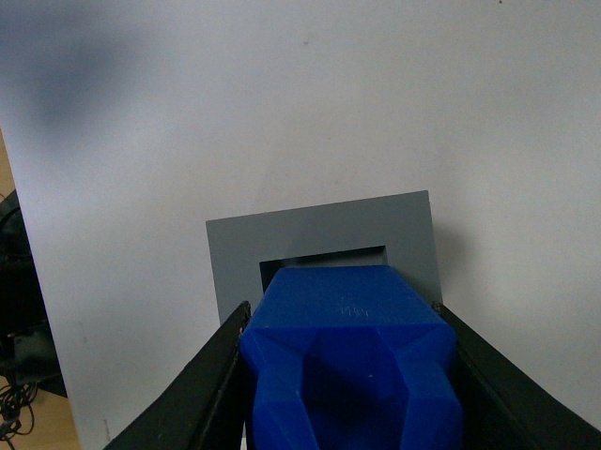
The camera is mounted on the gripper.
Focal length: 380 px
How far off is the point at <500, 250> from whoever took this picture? 0.222 metres.
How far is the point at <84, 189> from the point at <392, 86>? 0.202 metres.
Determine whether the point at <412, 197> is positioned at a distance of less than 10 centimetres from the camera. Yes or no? No.
